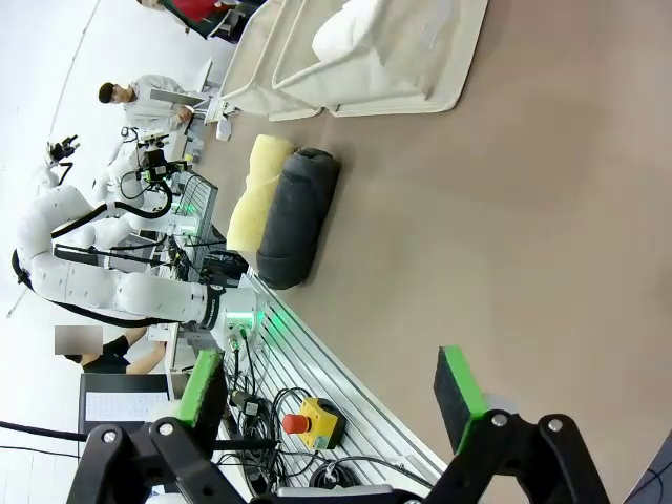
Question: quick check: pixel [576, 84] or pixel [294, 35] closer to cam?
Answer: Pixel [576, 84].

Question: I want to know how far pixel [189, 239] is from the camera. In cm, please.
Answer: 203.5 centimeters.

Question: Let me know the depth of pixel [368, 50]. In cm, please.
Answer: 31.2 centimeters.

